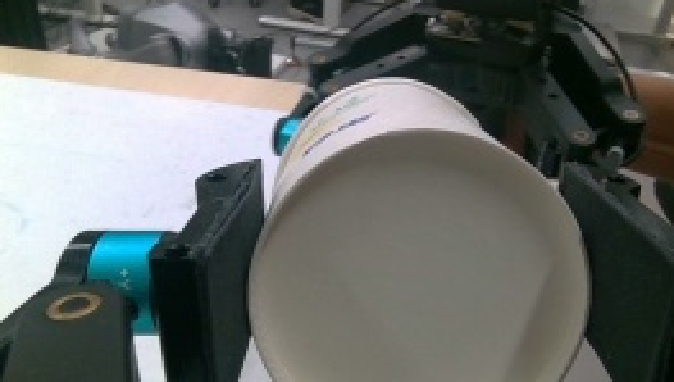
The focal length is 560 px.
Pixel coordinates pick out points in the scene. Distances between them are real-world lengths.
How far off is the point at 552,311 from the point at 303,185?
4.3 cm

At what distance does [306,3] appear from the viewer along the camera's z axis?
9.968 feet

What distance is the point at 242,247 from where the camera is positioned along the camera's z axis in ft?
0.295

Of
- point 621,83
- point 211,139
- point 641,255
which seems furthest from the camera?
point 211,139

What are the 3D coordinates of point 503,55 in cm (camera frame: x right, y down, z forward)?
(6.5, -5.3, 21.5)

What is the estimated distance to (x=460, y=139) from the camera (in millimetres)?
82

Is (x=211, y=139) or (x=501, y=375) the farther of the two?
(x=211, y=139)

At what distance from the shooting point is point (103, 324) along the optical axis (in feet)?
0.218

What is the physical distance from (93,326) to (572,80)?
20.1cm

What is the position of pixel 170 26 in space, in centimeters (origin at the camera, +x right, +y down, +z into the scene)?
(-56.2, -55.5, 191.3)

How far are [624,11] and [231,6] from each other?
249.6cm

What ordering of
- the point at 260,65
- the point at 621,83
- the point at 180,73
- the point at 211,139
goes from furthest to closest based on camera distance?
the point at 260,65
the point at 180,73
the point at 211,139
the point at 621,83

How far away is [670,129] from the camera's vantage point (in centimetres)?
30.4

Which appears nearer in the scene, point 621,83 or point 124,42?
point 621,83

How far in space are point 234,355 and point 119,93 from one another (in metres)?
0.496

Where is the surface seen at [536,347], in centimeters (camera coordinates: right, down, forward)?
(3.1, 2.5, 8.5)

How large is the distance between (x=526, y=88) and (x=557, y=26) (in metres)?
0.034

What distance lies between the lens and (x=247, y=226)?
0.306 ft

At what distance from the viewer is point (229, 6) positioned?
9.871 ft

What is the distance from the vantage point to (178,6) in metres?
2.014

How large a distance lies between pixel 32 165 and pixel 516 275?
414mm

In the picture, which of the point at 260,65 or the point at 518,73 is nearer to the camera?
the point at 518,73

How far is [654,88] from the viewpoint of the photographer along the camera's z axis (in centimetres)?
30.3
